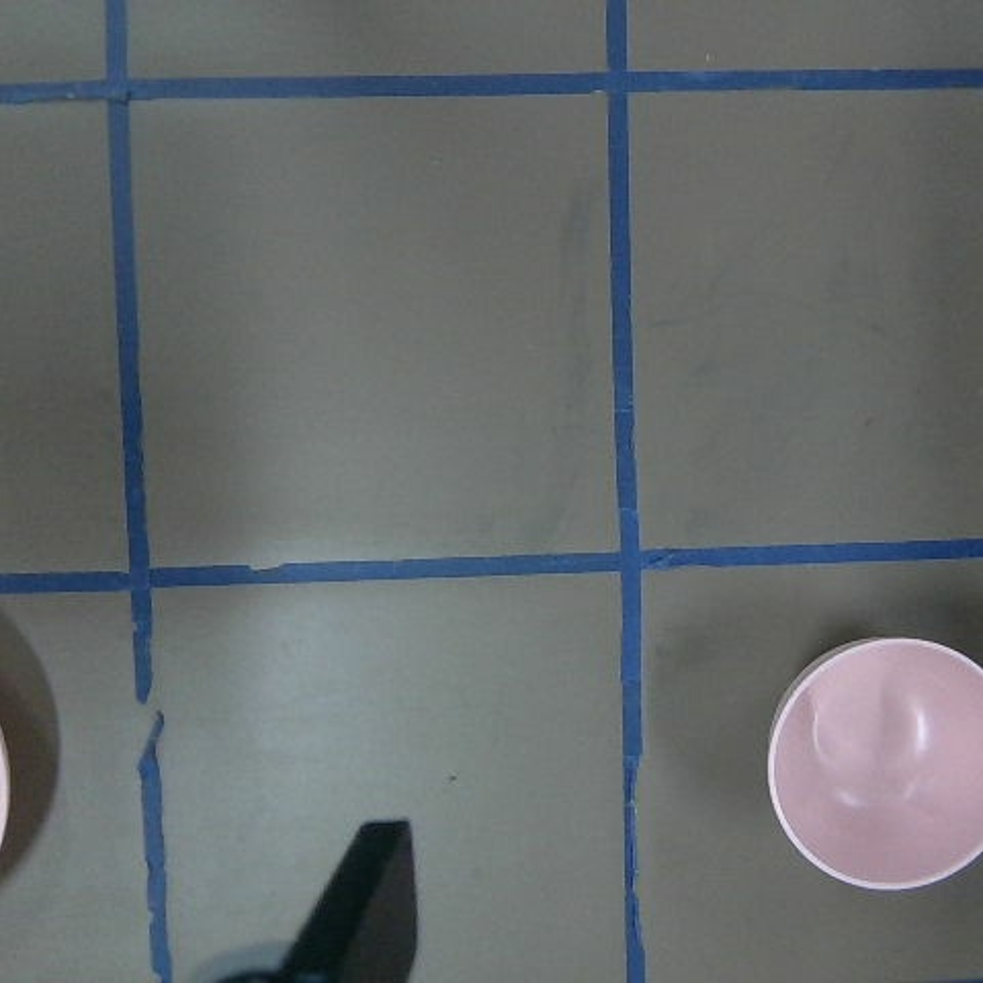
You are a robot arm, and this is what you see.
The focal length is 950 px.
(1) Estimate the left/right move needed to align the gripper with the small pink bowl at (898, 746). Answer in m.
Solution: From here, 0.125 meters to the right.
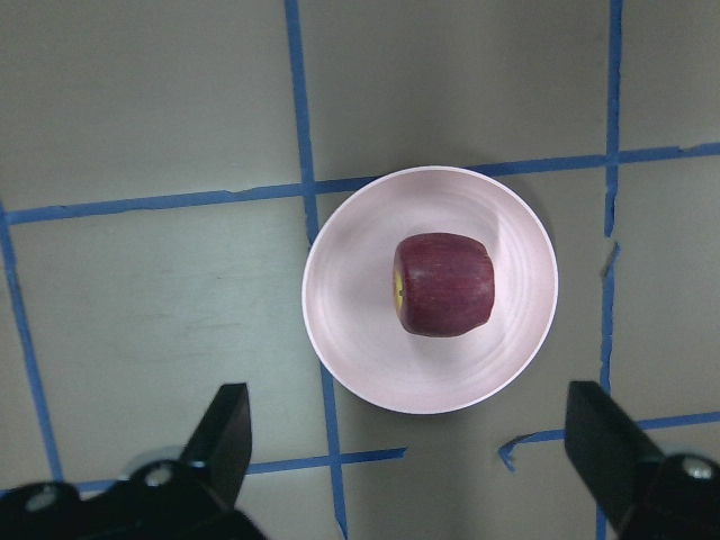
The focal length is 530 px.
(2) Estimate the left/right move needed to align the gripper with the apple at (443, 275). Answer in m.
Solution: From here, 0.034 meters to the right.
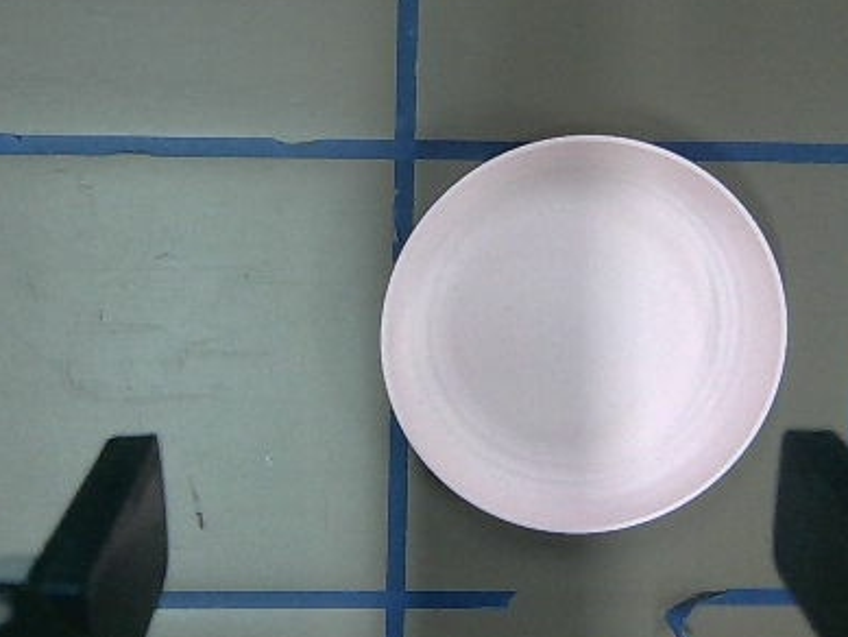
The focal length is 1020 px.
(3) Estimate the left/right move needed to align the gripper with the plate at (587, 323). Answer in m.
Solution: From here, 0.078 meters to the right.
